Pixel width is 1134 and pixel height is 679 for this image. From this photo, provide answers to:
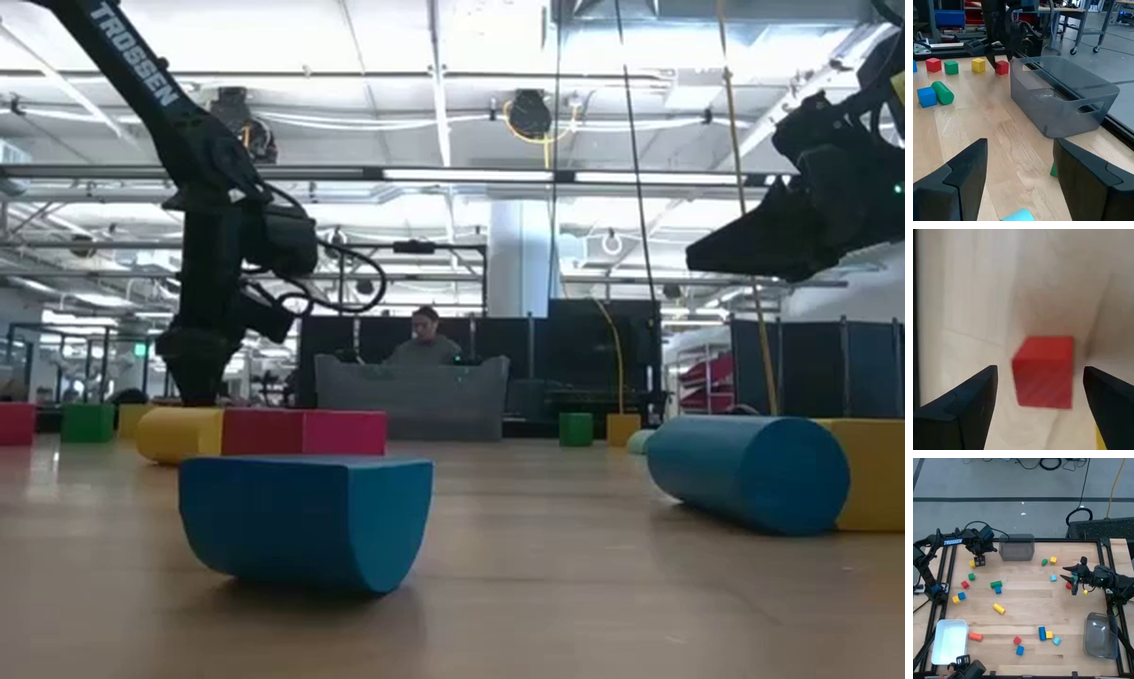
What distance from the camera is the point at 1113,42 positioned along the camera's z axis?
15.055 ft

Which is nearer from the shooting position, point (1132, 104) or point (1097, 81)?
point (1097, 81)

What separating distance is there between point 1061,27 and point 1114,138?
4410 mm

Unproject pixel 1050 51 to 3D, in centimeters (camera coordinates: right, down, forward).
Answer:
(48.3, -109.8, 376.5)

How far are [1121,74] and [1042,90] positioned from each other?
3.06 m

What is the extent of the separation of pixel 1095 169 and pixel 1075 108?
0.26 meters

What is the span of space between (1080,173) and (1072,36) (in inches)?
186.38

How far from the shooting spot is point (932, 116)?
36.5cm

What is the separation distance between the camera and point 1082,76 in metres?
0.44

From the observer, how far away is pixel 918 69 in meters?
0.54

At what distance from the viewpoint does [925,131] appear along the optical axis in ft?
1.08

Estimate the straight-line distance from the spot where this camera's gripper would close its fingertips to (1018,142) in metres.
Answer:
0.23

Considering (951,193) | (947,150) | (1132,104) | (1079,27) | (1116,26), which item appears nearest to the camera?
(951,193)

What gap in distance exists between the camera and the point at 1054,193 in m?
0.26

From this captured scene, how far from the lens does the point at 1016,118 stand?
39.8cm

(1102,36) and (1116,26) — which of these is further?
(1116,26)

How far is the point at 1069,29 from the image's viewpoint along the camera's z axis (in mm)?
4439

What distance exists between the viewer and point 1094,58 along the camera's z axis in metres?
3.69

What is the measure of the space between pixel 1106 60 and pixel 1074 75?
3563 mm

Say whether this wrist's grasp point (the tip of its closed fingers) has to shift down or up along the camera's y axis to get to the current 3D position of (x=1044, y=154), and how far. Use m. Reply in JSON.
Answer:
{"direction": "down", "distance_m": 0.051}

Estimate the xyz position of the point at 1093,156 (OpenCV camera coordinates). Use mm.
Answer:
(28, 19, 84)

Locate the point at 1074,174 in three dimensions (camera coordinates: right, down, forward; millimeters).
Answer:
(20, 26, 82)

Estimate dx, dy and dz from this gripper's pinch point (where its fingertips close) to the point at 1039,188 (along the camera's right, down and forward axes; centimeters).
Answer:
(2.2, 8.5, 15.6)

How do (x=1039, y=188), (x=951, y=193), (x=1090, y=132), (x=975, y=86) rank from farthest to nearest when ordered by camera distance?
(x=975, y=86) → (x=1090, y=132) → (x=1039, y=188) → (x=951, y=193)

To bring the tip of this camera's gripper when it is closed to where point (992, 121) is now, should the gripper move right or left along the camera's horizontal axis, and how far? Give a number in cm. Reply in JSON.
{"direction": "left", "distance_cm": 5.8}

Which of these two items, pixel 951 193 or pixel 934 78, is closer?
pixel 951 193

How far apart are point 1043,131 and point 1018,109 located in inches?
3.65
